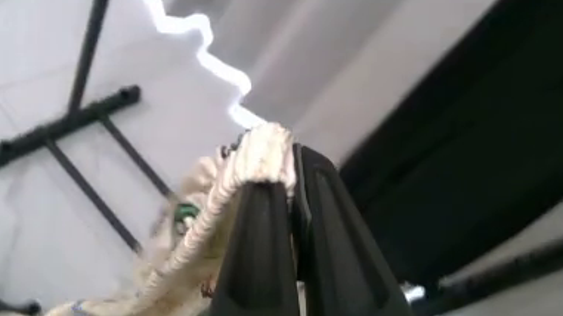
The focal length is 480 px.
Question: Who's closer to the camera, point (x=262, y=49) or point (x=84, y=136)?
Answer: point (x=84, y=136)

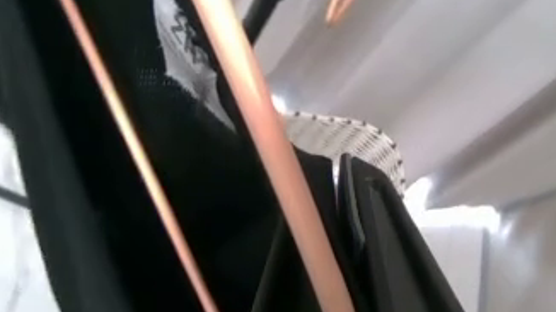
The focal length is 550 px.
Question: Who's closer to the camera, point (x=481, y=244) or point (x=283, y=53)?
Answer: point (x=283, y=53)

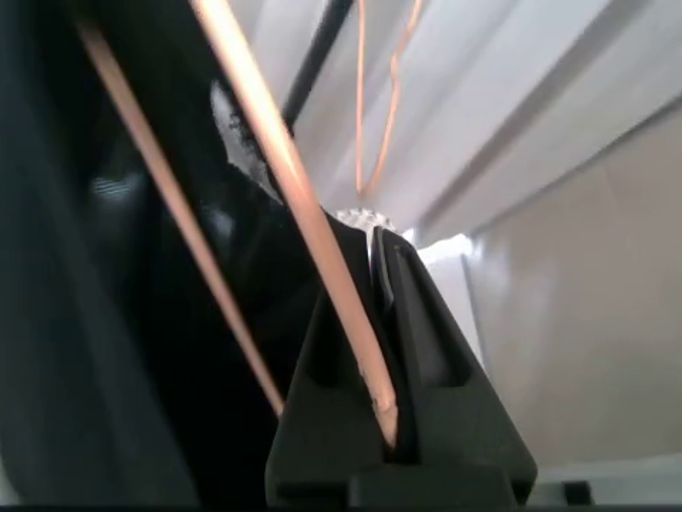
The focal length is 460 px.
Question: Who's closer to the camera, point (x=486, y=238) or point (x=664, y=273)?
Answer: point (x=664, y=273)

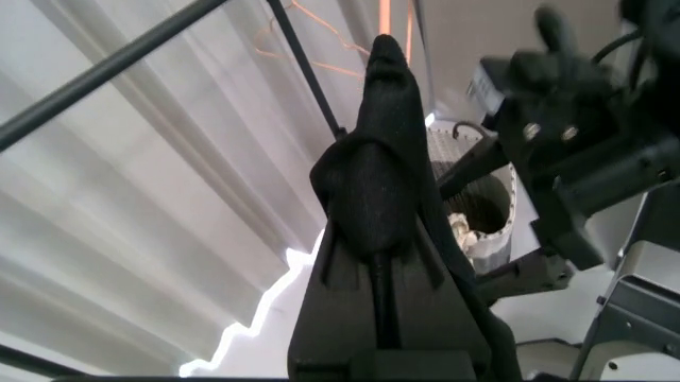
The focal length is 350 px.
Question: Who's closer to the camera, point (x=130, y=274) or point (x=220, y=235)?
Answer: point (x=130, y=274)

